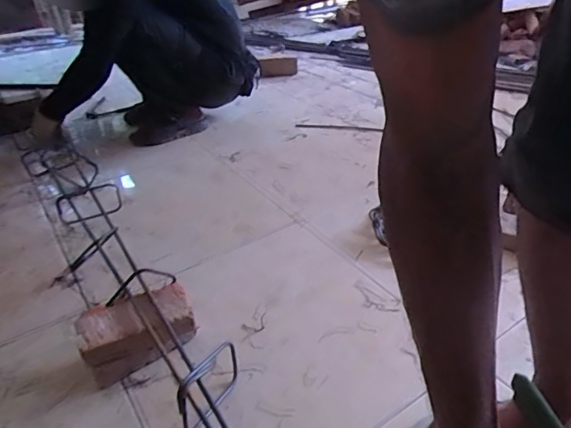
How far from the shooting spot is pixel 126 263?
0.943 meters

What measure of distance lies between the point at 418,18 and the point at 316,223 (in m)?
0.855

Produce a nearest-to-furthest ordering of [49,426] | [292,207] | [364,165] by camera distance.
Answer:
1. [49,426]
2. [292,207]
3. [364,165]

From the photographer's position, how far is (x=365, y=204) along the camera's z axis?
115.6 centimetres

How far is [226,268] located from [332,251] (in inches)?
9.25

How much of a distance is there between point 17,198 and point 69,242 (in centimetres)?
20.4

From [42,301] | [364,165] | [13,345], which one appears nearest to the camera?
[13,345]

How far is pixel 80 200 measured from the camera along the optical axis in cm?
106.5

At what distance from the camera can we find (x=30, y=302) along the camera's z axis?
0.821 m

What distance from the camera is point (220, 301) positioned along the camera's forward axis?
868 millimetres

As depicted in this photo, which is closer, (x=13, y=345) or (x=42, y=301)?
(x=13, y=345)

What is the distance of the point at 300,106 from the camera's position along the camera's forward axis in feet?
5.422

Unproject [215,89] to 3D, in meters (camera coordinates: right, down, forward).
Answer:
(-0.230, -0.414, 1.503)

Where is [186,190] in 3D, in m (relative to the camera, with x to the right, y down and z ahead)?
(-0.260, -0.061, 1.189)

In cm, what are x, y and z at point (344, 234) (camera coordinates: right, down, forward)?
(13.7, 4.8, 104.8)

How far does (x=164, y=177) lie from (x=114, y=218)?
243mm

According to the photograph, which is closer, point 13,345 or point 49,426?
point 49,426

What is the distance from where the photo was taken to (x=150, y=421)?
2.170ft

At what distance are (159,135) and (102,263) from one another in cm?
58.9

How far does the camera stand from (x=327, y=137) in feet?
4.892

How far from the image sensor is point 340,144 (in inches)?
56.79

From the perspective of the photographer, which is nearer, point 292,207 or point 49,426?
point 49,426

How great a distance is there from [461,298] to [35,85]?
4.899 feet
